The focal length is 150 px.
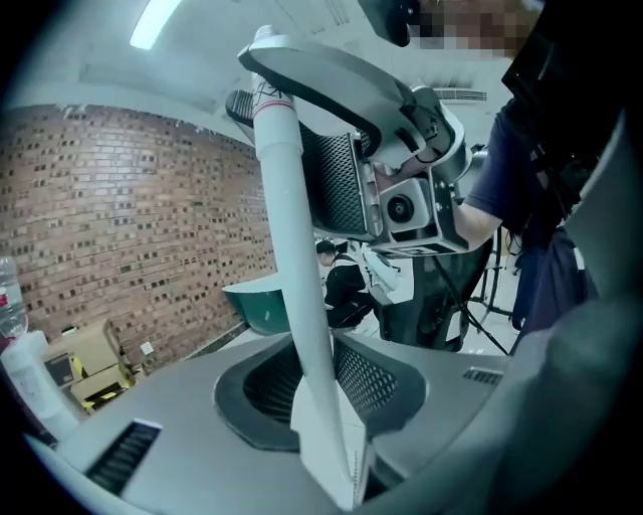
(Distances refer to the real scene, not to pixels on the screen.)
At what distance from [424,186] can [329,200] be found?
0.08m

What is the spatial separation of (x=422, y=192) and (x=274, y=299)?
4.879ft

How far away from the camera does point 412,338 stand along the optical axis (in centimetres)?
64.9

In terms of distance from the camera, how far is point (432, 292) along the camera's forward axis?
579mm

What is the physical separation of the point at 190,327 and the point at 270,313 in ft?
2.69

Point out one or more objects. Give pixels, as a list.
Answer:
- broom handle [292, 252]

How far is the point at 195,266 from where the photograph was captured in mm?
1251

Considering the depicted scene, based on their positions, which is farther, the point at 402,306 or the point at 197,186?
the point at 197,186

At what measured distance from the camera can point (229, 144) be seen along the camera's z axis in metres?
1.57

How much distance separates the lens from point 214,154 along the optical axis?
4.592 feet

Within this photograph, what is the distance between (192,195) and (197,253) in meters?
0.59

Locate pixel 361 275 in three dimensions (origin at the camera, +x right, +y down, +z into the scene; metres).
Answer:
(0.401, 0.218, 1.328)

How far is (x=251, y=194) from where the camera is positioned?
1.96 m

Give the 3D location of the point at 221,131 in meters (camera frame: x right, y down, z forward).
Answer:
(-1.203, -1.517, 1.435)

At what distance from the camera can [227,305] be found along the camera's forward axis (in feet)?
5.04

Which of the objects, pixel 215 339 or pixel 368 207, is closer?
pixel 368 207

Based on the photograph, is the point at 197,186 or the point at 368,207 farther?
the point at 197,186

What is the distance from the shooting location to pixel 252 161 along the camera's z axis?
1.95 meters
